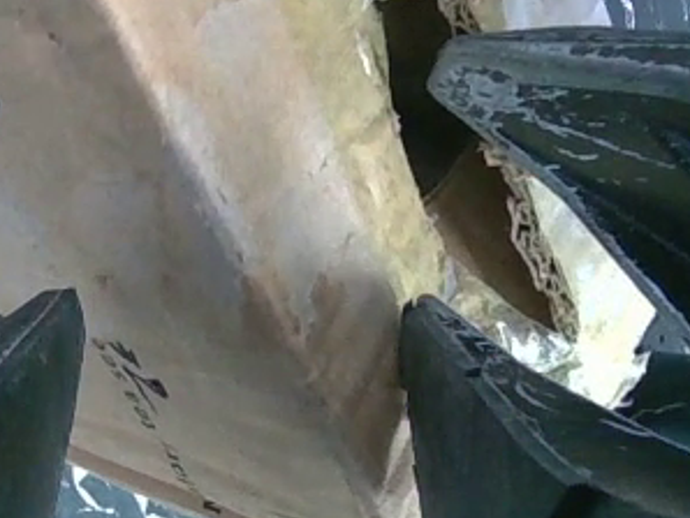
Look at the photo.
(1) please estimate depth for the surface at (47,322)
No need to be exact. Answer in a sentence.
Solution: The scene depth at the surface at (47,322) is 13 cm.
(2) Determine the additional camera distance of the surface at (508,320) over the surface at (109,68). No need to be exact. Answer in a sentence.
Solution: Subtracting the depth of the surface at (109,68) from that of the surface at (508,320) gives 6 cm.
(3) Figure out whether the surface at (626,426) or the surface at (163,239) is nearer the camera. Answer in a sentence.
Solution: Comparing the surface at (163,239) with the surface at (626,426), the nearer to the camera is the surface at (626,426).
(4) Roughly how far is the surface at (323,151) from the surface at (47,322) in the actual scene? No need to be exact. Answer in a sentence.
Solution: The 3D distance between the surface at (323,151) and the surface at (47,322) comes to 5 cm.
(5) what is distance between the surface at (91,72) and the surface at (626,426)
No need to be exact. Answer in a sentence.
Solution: The real-world distance between the surface at (91,72) and the surface at (626,426) is approximately 7 cm.
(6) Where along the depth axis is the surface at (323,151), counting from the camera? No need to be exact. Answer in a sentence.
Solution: In camera coordinates, the surface at (323,151) has a depth of 13 cm.
